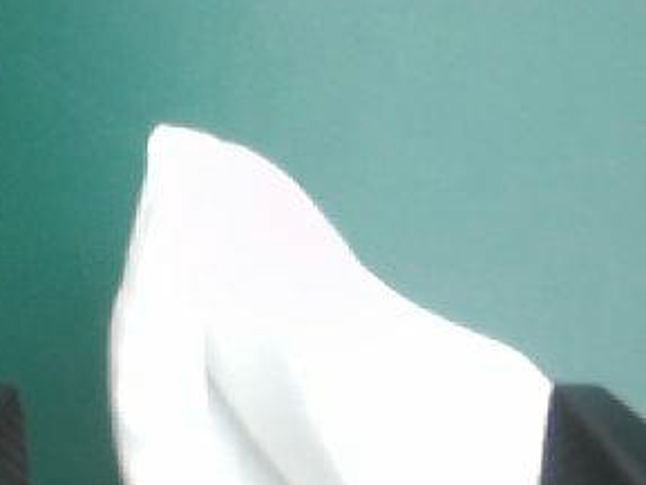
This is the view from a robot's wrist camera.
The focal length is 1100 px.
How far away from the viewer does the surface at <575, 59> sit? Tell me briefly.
Around 265 mm.
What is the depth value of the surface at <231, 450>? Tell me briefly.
Somewhere near 241 mm.
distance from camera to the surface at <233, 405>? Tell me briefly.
Approximately 242 mm.
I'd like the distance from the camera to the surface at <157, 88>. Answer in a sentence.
That's 266 mm.
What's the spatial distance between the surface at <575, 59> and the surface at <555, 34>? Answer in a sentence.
I'd say 8 mm.
